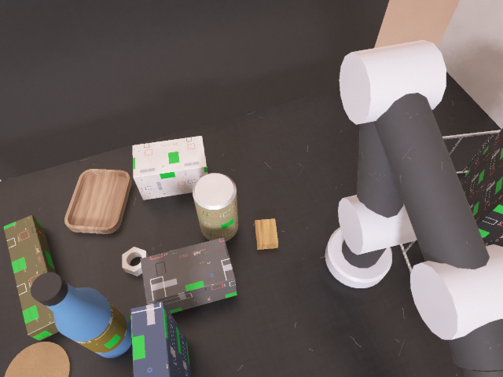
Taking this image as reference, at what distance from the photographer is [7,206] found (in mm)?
709

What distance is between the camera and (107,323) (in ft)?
1.582

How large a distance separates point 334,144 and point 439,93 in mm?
375

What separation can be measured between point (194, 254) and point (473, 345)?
36.3cm

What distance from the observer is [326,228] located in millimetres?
686

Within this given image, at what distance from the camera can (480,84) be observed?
826 millimetres

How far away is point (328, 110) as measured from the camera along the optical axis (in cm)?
83.8

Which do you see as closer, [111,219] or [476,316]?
[476,316]

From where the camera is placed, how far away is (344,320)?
0.600m

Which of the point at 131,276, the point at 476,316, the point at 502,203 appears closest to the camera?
the point at 476,316

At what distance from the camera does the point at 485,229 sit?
0.564 meters

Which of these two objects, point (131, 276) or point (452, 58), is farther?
point (452, 58)

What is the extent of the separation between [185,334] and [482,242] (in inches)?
16.55

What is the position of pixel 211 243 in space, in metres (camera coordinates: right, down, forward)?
(-0.061, 0.082, 0.586)

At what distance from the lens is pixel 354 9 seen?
3.378 ft

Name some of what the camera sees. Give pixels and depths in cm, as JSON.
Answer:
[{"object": "box", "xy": [27, 269], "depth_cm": 60.2}, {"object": "block", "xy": [266, 234], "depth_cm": 65.9}]

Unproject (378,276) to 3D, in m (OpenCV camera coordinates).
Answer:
(0.196, 0.137, 0.603)

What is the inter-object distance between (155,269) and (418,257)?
0.430 metres
